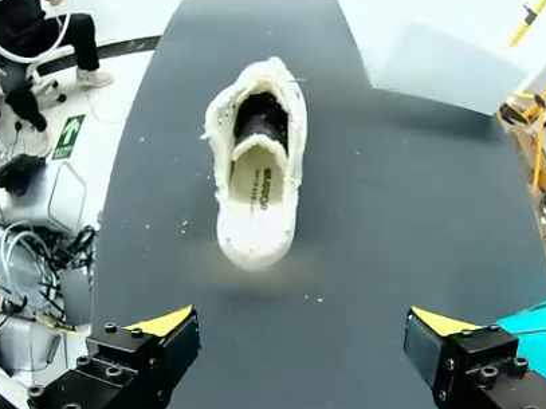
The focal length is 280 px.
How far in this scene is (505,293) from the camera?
28.4 centimetres

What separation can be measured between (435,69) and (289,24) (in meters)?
0.290

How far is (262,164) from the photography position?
1.040 ft

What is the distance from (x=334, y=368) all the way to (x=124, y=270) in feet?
0.792

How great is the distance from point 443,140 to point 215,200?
1.163 feet

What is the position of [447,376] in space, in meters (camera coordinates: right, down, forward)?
(0.052, 0.053, 0.063)

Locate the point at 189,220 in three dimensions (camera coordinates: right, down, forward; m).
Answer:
(-0.091, 0.017, 0.300)

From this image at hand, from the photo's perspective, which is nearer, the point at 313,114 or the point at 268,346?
the point at 268,346

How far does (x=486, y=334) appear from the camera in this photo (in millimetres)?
62

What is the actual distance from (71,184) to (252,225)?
3.220 ft

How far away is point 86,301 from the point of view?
2.628ft

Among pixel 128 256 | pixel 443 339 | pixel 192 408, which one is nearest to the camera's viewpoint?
pixel 443 339

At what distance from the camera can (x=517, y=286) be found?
0.288 metres

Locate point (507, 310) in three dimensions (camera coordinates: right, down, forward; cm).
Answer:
(32.2, 14.7, 27.2)

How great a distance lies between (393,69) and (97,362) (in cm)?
46.8

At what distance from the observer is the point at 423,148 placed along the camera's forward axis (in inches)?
14.67

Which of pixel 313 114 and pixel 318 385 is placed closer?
pixel 318 385

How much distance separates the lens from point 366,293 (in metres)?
0.280

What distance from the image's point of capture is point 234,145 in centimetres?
27.6

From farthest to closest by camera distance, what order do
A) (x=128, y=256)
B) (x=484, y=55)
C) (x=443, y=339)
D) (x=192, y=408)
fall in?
1. (x=484, y=55)
2. (x=128, y=256)
3. (x=192, y=408)
4. (x=443, y=339)

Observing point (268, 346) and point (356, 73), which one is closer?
point (268, 346)

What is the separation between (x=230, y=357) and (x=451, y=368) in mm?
228

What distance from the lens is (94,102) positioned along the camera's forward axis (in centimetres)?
135.0
